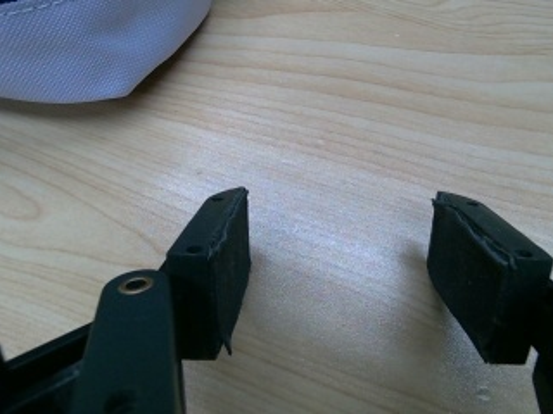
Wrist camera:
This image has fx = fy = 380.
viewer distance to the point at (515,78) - 14.0 cm
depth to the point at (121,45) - 12.1 cm
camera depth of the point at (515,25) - 15.6 cm
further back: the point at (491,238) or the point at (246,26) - the point at (246,26)
